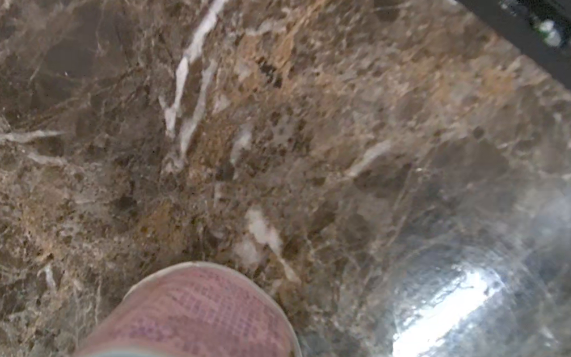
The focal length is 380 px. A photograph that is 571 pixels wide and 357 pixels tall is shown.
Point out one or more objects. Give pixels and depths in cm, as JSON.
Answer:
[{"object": "upright pink can", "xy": [187, 351], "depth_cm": 8.4}]

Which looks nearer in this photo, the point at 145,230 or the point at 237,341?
the point at 237,341

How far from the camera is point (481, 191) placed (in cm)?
13.7

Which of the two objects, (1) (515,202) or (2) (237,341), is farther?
(1) (515,202)

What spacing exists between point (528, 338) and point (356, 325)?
0.049 metres

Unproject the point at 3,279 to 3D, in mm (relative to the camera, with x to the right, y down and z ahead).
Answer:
(-123, 42, 143)

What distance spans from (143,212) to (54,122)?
5.0 centimetres

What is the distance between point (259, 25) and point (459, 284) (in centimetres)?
10.2

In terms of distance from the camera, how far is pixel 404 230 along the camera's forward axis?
0.139 meters

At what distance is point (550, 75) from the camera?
0.441ft

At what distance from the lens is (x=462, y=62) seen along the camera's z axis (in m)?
0.134

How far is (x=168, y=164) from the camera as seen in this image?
137 mm

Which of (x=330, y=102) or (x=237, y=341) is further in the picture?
(x=330, y=102)

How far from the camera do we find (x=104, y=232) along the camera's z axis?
0.458ft

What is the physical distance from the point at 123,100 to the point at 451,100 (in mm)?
110

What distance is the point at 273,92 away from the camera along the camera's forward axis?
13.4 cm

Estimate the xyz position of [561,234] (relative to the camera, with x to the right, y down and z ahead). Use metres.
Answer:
(0.078, 0.015, 0.139)

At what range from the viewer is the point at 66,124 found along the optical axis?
13.5 cm
